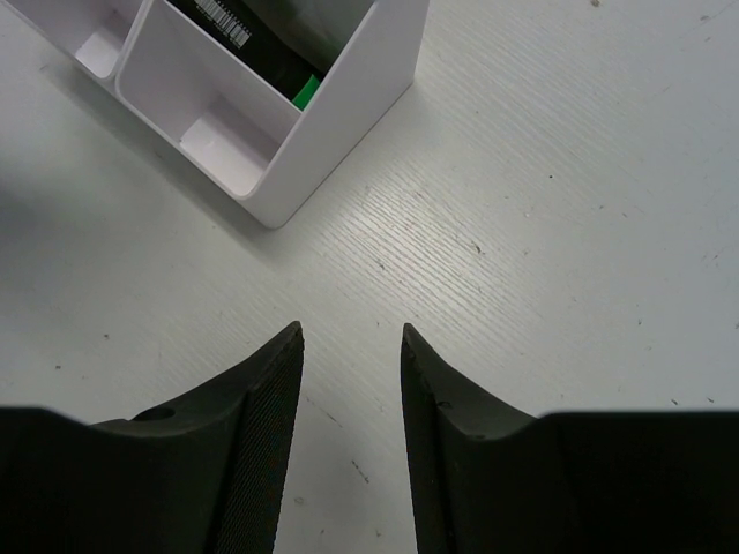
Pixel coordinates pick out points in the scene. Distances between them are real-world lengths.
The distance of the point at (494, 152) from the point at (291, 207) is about 13.6 centimetres.
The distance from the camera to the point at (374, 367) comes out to 27.8 centimetres.
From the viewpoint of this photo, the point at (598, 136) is 29.4 centimetres away.
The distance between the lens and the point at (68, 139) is 29.7 centimetres.
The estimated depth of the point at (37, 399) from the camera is 27.8 centimetres.
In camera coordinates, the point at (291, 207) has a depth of 27.3 centimetres.
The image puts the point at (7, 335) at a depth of 28.2 centimetres.
